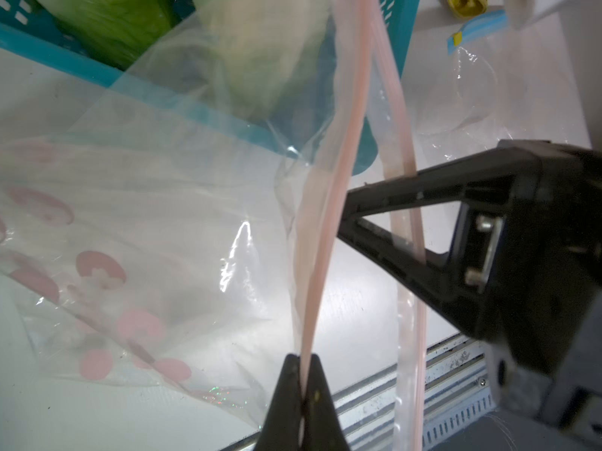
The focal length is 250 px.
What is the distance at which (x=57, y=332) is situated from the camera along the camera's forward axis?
0.813ft

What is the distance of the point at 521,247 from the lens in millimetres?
91

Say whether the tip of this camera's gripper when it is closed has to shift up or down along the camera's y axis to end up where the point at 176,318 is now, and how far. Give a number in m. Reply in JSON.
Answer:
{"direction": "down", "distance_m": 0.043}

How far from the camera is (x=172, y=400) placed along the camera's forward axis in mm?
276

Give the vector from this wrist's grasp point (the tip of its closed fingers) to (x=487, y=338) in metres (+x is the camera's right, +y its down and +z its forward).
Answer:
(0.074, -0.008, 0.005)

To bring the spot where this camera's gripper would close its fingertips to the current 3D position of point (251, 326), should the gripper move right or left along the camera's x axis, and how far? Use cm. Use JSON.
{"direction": "left", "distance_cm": 5.8}

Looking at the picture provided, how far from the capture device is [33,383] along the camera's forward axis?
244 mm

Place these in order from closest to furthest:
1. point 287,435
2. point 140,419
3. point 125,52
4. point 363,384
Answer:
1. point 287,435
2. point 125,52
3. point 140,419
4. point 363,384

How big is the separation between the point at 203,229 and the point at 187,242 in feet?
0.069

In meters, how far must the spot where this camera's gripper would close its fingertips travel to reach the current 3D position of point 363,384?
0.296

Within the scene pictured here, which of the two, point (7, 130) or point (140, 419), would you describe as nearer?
point (7, 130)

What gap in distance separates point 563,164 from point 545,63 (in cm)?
51.9

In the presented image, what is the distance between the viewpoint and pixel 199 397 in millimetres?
283

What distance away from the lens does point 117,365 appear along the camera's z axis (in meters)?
0.262

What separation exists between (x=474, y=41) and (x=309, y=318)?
47.9cm

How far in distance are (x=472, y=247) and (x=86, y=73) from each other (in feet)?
0.804

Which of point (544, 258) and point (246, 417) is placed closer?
point (544, 258)

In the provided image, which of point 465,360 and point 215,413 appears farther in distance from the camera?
point 465,360

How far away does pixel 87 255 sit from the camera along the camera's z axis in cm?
24.8

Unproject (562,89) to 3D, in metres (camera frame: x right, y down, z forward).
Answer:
(0.448, -0.218, 0.426)

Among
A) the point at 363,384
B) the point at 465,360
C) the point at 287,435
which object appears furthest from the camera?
the point at 465,360

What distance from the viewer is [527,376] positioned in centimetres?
7.6

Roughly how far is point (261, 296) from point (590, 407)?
258mm

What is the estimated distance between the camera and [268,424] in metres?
0.064

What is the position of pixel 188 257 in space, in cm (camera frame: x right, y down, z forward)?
(-12.2, 3.3, 27.3)

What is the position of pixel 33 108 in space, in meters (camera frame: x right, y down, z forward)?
(-0.253, -0.104, 0.239)

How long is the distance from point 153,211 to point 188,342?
136mm
